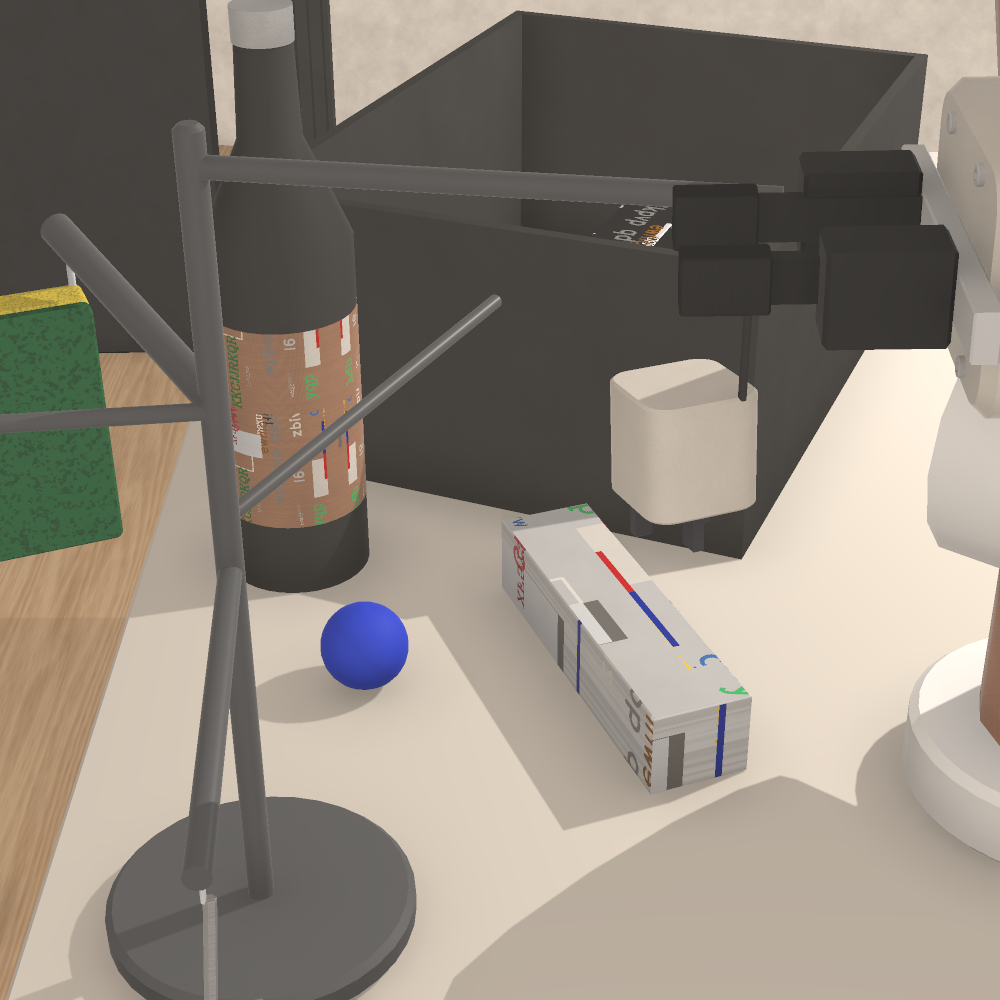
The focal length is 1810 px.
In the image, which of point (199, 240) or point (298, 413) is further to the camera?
point (298, 413)

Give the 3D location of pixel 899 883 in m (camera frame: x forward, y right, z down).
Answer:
(0.759, 0.168, 0.161)

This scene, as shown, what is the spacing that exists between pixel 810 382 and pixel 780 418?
0.068 meters

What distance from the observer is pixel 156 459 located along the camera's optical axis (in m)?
2.842

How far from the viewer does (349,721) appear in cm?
85.8

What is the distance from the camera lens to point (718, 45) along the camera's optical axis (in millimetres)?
1262

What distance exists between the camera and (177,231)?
3.064 metres

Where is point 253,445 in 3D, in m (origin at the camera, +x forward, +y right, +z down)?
(0.915, -0.125, -0.028)

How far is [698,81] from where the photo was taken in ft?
4.200

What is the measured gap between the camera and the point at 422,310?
0.989 m

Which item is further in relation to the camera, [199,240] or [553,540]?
[553,540]

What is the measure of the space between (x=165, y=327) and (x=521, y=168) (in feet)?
2.505

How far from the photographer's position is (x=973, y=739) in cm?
78.7

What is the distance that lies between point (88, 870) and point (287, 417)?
0.820ft

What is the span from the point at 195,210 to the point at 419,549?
1.410 ft

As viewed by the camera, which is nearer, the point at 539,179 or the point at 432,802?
the point at 539,179

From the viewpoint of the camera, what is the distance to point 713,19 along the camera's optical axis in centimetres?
371.7
